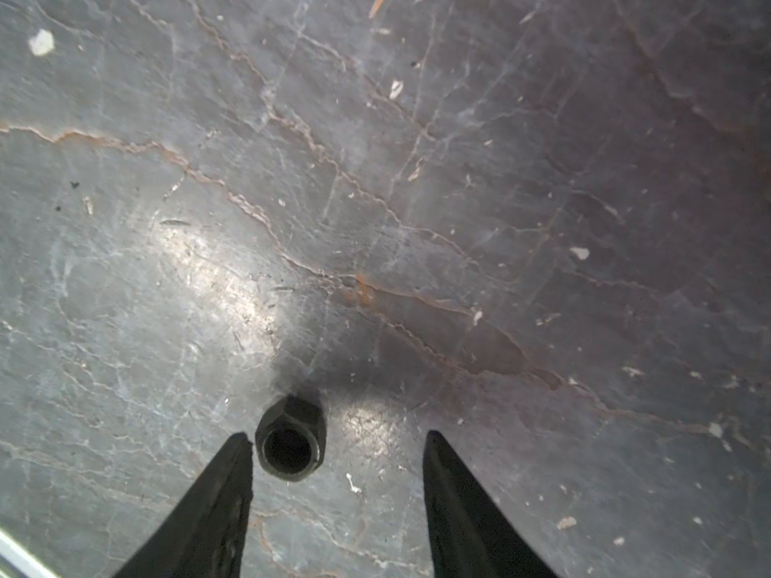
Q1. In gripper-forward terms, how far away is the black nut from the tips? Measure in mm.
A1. 15 millimetres.

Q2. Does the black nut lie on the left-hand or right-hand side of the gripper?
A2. Left.

